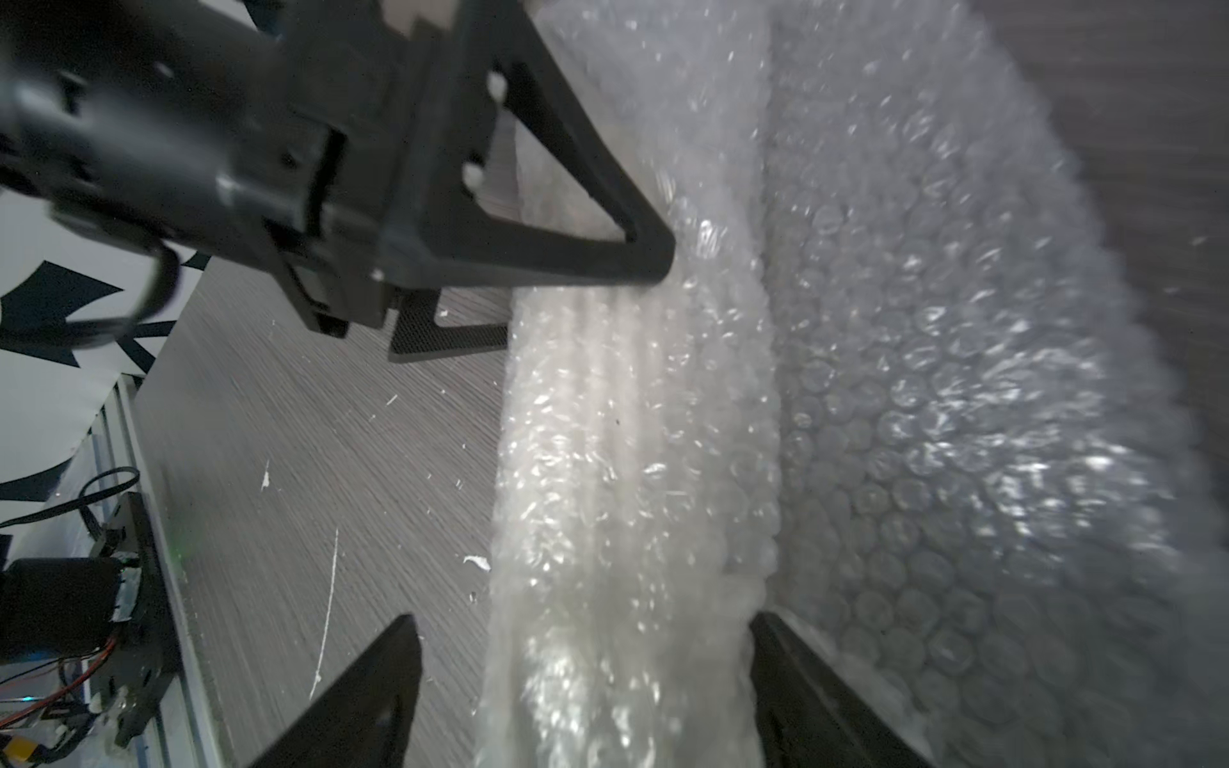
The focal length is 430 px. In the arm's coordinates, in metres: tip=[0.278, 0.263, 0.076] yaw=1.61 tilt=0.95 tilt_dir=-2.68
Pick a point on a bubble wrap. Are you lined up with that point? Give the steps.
Bubble wrap: pixel (1005, 555)
Spot straight below the gripper: (608, 630)
Gap right in the image ~ 0.086 m
Gap up in the image ~ 0.017 m
Image right, in the arm's axes = (cos(yaw), sin(yaw)) = (cos(1.61), sin(1.61)) = (-0.039, 0.999)
Image up, in the arm's axes = (-sin(yaw), cos(yaw)) = (-0.999, -0.039)
Move = gap right * image right + gap up * image up = 0.086 * (-0.039, 0.999) + 0.017 * (-0.999, -0.039) = (-0.020, 0.085) m
Goal = tip + move = (0.278, 0.263) + (-0.020, 0.085) = (0.258, 0.348) m
Distance to move = sqrt((-0.020)**2 + 0.085**2) = 0.087 m
Lined up (within 0.02 m)? 0.087 >= 0.02, so no
